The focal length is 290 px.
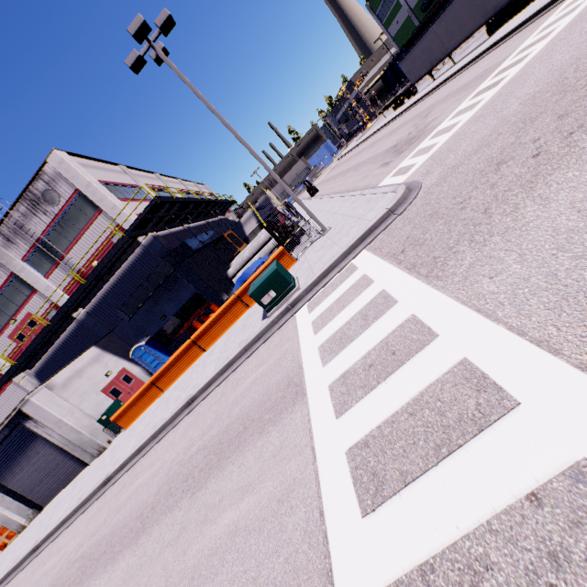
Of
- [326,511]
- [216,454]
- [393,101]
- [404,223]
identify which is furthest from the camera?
[393,101]

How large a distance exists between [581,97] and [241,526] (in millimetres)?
9498

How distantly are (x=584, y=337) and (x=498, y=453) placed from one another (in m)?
1.29

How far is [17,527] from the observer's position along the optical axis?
57.9 feet

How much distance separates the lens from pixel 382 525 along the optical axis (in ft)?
9.04

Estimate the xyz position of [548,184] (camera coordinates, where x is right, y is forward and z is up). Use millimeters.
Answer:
(3896, 4492, 1664)

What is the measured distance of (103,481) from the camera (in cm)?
1139

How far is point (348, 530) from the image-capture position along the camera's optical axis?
2955 mm

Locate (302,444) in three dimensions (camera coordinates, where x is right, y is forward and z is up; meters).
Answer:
(0.13, 4.46, -2.29)

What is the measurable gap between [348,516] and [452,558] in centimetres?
111

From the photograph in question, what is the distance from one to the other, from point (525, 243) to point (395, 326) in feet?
6.81

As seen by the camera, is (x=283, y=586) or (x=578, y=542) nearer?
(x=578, y=542)

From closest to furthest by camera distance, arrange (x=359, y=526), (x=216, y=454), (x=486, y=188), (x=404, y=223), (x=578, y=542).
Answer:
(x=578, y=542)
(x=359, y=526)
(x=486, y=188)
(x=216, y=454)
(x=404, y=223)

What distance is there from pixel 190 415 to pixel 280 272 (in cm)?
568

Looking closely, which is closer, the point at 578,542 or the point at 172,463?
the point at 578,542

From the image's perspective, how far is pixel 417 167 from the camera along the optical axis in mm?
10789

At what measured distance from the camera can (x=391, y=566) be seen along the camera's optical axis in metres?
2.46

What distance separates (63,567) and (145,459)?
10.4 feet

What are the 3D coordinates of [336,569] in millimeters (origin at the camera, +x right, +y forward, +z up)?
(404, 2781, -2612)

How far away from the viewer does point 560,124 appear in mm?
5469

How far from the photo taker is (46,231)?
20.5 m

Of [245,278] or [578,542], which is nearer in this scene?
[578,542]

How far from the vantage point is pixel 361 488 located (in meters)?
3.18
